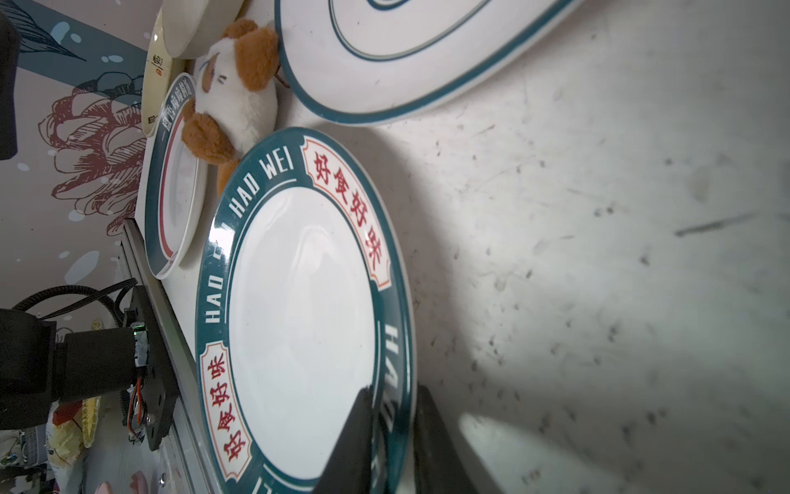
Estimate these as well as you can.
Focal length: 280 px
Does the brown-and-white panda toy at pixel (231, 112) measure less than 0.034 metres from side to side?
no
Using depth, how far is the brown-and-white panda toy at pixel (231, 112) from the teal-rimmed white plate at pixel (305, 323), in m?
approx. 0.11 metres
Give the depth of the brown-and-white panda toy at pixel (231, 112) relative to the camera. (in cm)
approx. 14 centimetres
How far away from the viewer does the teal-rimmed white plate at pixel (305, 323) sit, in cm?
approx. 13 centimetres
